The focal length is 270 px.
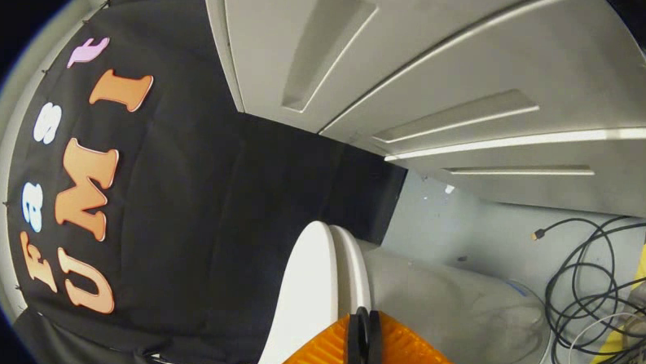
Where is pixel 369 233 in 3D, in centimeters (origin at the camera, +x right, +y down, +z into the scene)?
(21.0, 27.1, 118.7)

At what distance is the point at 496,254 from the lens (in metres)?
0.484

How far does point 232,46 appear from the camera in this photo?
6.44 inches

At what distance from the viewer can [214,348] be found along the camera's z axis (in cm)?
105.5

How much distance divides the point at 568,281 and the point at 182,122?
1.208 metres

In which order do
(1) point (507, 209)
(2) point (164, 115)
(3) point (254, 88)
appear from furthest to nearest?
(2) point (164, 115)
(1) point (507, 209)
(3) point (254, 88)

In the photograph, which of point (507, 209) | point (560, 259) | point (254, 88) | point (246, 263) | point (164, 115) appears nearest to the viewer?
point (254, 88)

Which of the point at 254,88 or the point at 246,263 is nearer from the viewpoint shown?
the point at 254,88

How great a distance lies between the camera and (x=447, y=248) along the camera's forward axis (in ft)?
2.104

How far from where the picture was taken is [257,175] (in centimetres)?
99.6

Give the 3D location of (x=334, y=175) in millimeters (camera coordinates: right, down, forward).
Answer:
(45, -33, 1086)

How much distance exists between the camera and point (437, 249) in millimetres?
683

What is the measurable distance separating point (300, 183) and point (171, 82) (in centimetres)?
70.2

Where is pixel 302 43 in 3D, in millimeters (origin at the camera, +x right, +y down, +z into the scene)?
(-15, -95, 140)

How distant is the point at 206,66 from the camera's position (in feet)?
2.828

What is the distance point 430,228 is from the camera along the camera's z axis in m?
0.734

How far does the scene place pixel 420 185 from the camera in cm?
83.3

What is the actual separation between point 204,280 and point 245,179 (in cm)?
52.9

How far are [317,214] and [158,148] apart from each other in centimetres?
71.1

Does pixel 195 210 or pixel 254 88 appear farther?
pixel 195 210

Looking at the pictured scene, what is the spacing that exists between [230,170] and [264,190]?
0.513ft

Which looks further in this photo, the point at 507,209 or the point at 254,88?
the point at 507,209

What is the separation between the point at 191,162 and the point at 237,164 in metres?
0.182
